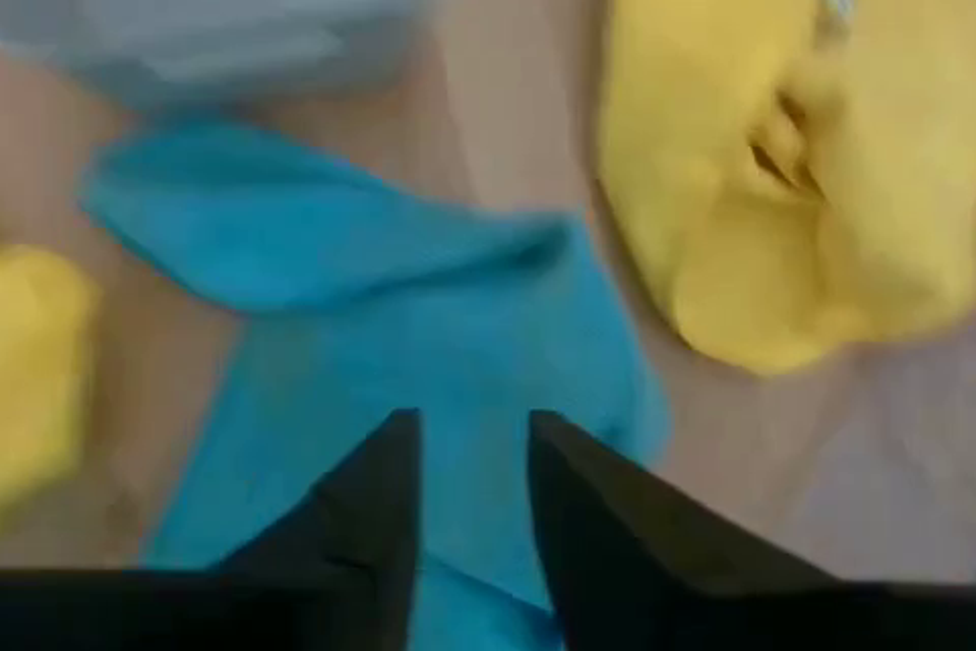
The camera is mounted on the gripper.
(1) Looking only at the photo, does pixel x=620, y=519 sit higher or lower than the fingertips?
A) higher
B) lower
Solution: B
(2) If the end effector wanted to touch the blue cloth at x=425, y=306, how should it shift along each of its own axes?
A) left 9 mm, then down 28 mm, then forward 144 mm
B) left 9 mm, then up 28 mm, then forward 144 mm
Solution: A
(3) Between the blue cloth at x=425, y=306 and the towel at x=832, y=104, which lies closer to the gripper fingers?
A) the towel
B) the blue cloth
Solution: B
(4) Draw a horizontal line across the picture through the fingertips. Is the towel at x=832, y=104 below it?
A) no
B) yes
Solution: A
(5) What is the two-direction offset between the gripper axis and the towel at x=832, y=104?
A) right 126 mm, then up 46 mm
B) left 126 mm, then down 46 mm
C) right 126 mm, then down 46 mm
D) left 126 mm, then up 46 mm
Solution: A
